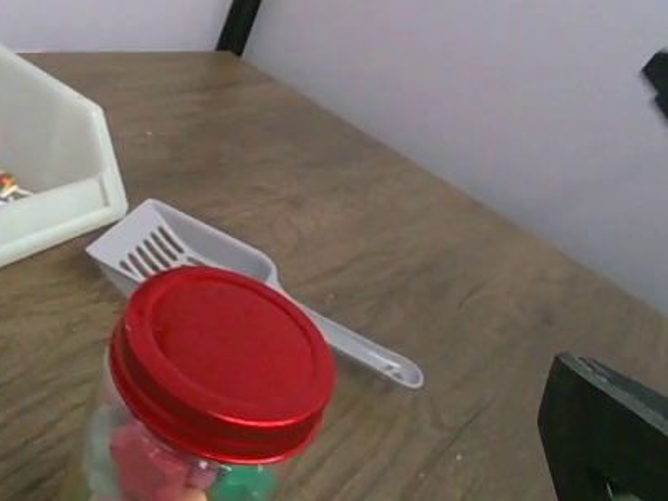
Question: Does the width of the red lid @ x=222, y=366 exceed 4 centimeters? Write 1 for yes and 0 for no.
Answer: 1

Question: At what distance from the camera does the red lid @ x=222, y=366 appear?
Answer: 17.1 centimeters

